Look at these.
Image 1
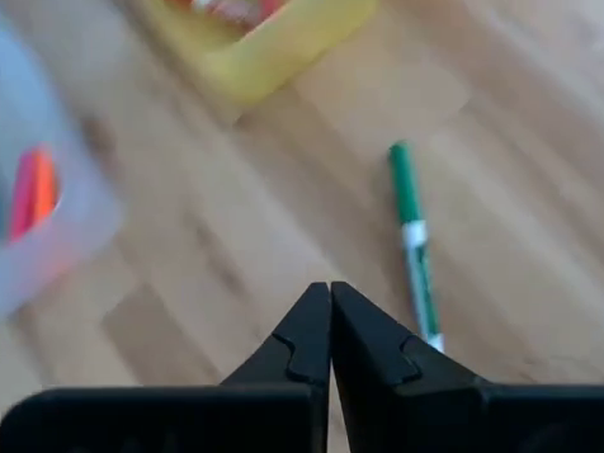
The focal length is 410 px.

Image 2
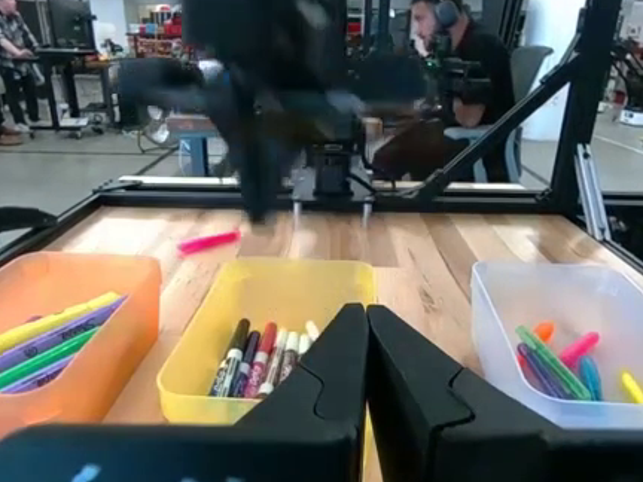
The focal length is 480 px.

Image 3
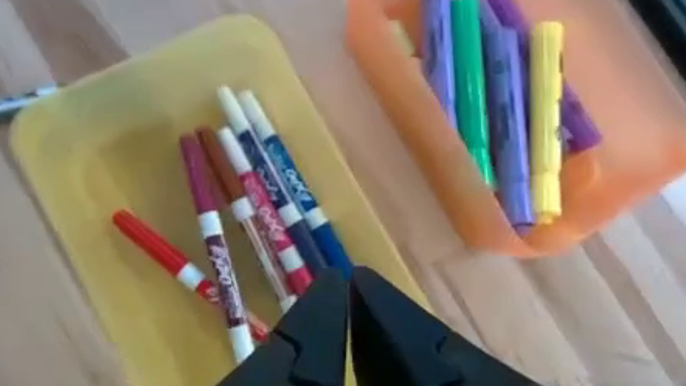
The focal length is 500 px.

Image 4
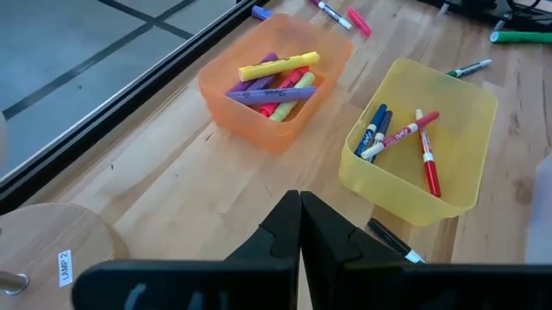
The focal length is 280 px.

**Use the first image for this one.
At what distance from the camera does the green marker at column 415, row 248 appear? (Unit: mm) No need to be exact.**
221

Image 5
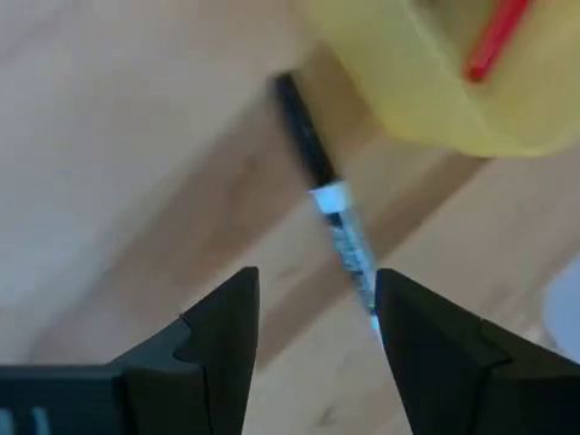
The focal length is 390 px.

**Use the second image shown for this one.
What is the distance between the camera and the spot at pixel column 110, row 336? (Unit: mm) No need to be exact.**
335

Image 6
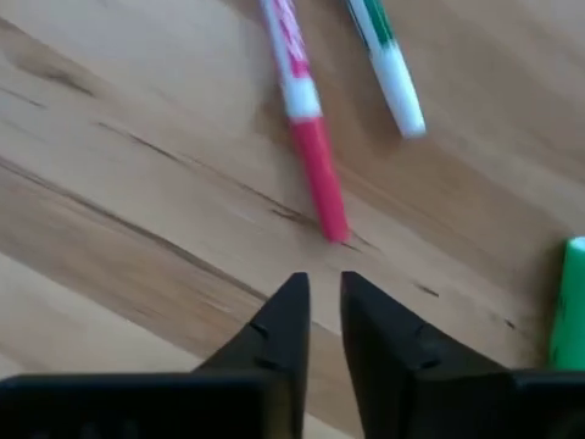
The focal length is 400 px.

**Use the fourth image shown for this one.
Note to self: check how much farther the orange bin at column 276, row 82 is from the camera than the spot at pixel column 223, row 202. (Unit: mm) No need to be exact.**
96

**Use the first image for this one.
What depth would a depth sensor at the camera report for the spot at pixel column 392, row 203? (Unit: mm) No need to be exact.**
236

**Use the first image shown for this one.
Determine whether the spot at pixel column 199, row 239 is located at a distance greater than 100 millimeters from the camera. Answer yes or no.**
yes

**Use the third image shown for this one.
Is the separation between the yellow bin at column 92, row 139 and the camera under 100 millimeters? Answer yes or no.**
no

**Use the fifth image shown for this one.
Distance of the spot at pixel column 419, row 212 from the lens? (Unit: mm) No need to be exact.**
177

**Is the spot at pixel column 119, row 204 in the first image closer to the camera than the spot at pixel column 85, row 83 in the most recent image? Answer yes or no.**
no

